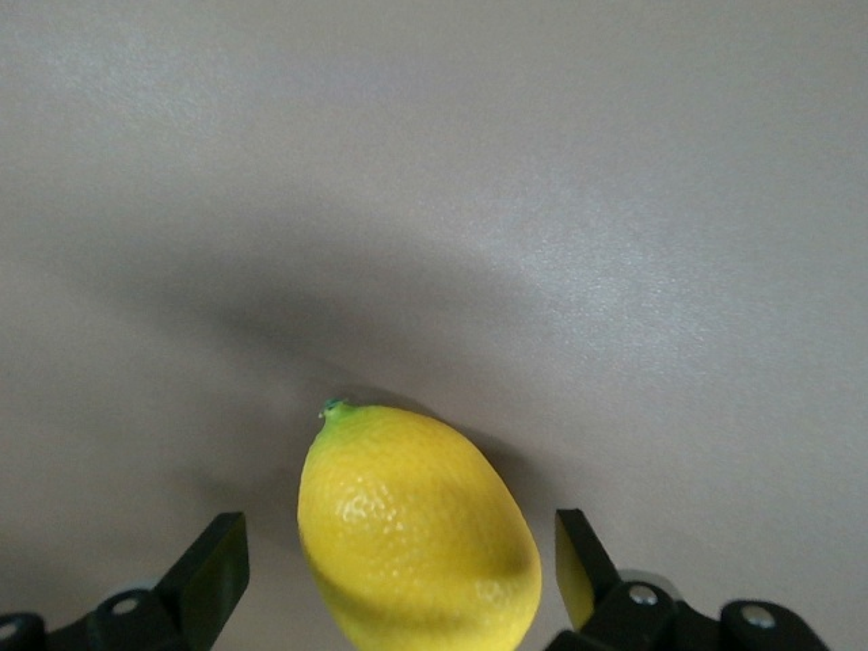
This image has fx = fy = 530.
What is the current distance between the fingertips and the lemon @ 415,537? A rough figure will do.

approximately 3 cm

